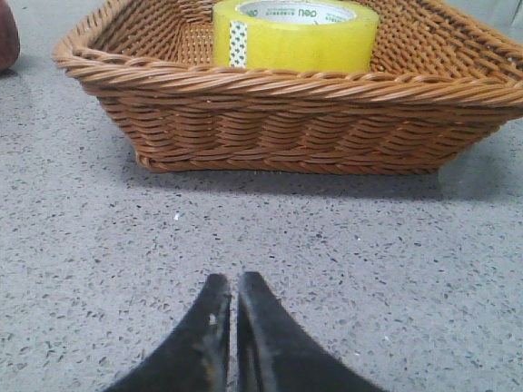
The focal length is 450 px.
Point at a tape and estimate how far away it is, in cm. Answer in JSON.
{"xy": [295, 34], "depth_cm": 26.1}
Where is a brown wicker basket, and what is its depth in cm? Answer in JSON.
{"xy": [305, 119], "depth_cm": 21.3}
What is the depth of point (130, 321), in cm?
16.4
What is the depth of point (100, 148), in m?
0.269
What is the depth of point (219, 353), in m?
0.074
